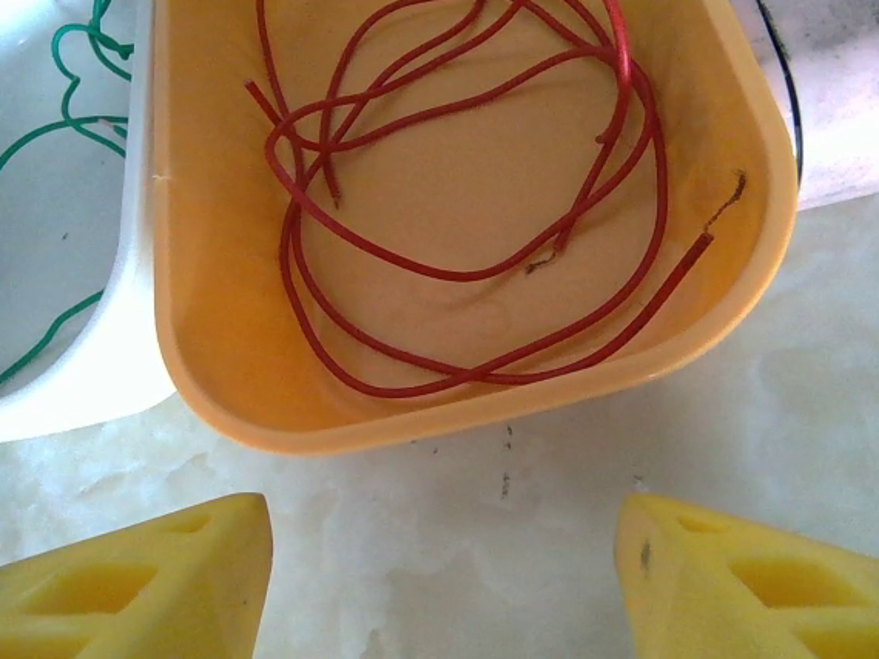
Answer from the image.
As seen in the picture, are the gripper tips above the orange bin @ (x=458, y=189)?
no
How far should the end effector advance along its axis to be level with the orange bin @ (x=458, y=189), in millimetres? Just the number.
149
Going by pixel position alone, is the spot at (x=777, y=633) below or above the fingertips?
below
